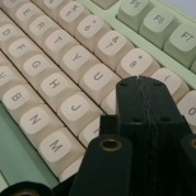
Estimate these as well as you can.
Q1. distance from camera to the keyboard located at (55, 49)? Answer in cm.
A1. approximately 15.9 cm

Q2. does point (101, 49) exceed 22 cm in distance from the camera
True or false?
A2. false

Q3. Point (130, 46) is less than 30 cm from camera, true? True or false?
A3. true

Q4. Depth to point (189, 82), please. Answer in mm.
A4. approximately 132 mm

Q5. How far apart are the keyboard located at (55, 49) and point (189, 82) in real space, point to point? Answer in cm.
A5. approximately 7.7 cm

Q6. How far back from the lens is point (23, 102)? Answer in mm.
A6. approximately 146 mm

